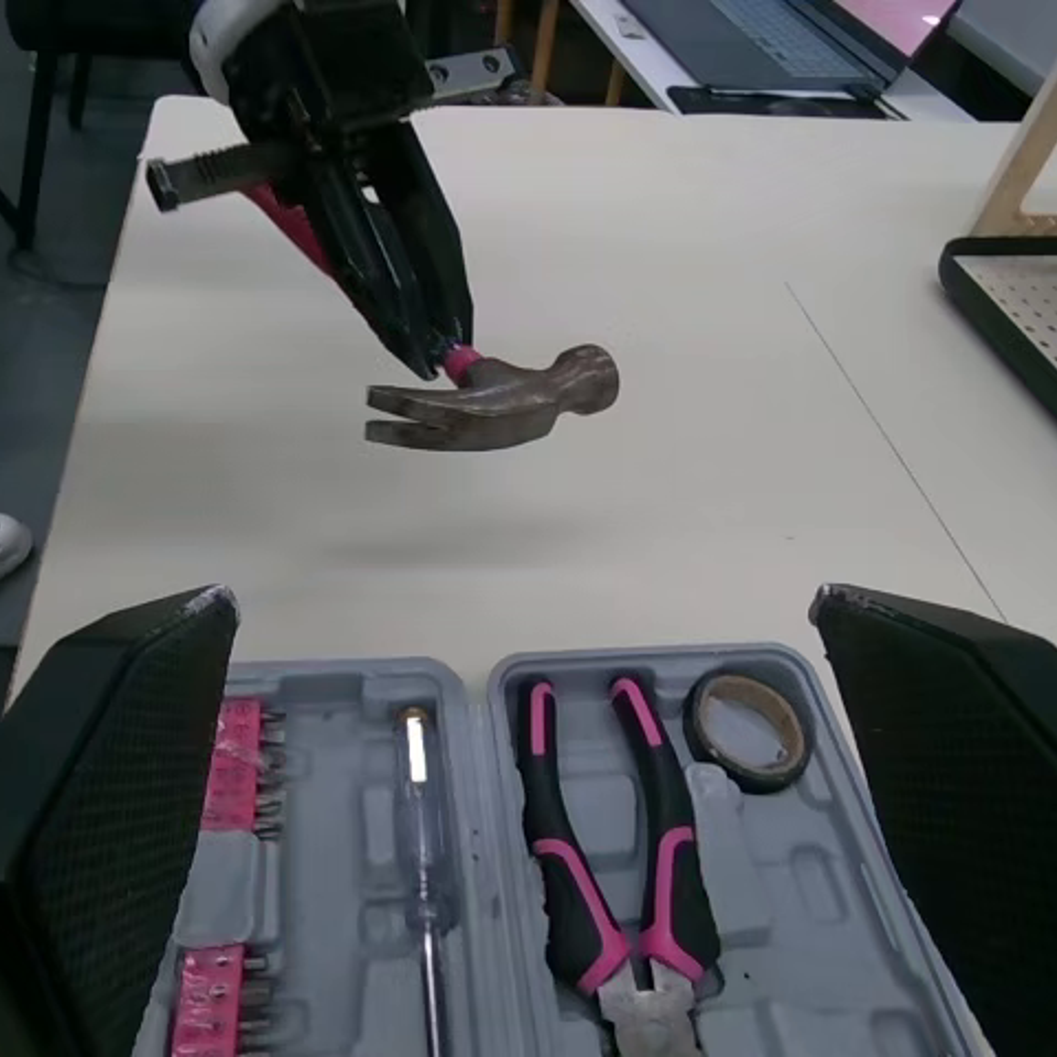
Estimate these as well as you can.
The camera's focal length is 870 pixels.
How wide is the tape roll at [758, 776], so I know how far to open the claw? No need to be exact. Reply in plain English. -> Approximately 0.04 metres.
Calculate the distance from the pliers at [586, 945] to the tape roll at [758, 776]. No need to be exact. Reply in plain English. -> I get 0.08 metres.
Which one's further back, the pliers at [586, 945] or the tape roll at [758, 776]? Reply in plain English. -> I think the tape roll.
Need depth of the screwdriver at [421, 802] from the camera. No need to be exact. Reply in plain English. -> Depth: 0.27 metres.
